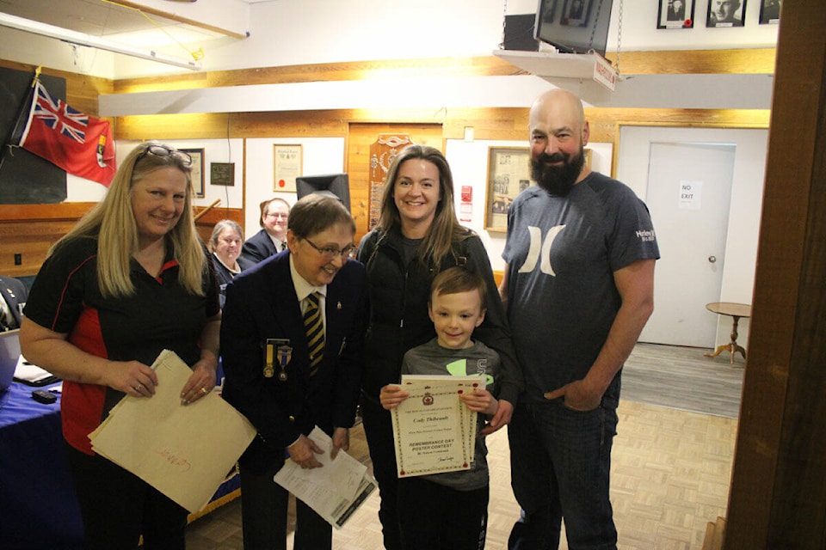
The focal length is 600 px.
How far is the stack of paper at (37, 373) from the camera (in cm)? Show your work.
Edges: (20, 357), (59, 381)
True size ~ 21.1 cm
Apparent size = sqrt((59 - 20)**2 + (381 - 357)**2) = 46 px
Distance from the camera = focal length * true size / apparent size = 600 * 21.1 / 46 = 275.2 cm
